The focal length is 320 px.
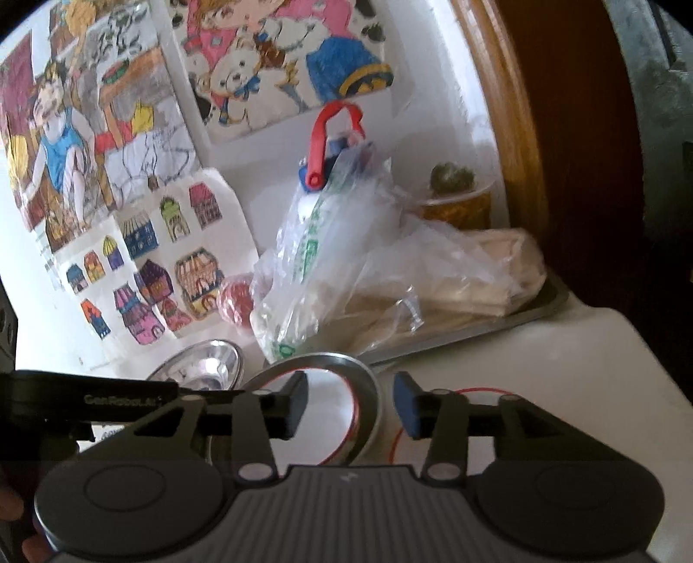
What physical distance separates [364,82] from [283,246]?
249mm

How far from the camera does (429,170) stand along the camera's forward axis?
422mm

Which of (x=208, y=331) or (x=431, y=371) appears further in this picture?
(x=208, y=331)

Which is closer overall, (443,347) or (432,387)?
(432,387)

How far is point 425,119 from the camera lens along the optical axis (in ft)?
1.28

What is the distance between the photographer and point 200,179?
38.3cm

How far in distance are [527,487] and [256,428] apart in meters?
0.06

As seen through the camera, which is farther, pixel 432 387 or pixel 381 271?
pixel 381 271

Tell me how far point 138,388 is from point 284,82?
398mm

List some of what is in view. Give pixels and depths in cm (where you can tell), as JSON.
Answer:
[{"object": "worktop", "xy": [542, 347], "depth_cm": 22.4}, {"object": "red-rimmed white plate", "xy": [482, 451]}]

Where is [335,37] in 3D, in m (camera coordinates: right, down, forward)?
(-0.021, -0.352, 0.320)

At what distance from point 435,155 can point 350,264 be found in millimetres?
257

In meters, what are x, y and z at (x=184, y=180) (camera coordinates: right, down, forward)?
(-0.233, -0.168, 0.381)

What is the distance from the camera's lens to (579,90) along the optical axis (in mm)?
247

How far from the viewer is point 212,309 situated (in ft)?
1.53

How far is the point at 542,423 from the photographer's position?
2.72 inches

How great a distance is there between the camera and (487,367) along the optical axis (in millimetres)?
233

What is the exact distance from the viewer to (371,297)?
0.27 metres
